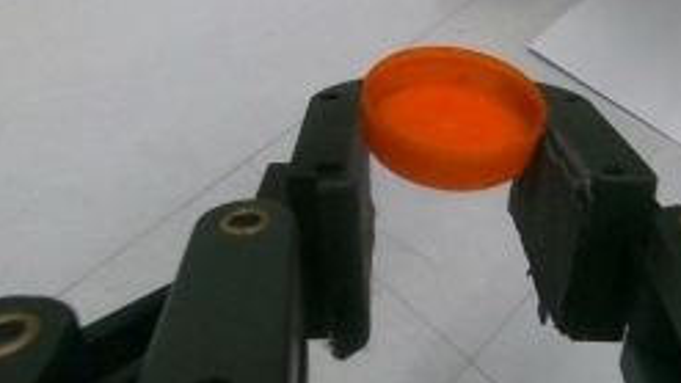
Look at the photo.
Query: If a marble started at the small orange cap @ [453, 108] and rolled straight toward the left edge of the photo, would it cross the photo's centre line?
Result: yes
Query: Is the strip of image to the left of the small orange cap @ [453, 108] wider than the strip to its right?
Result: yes
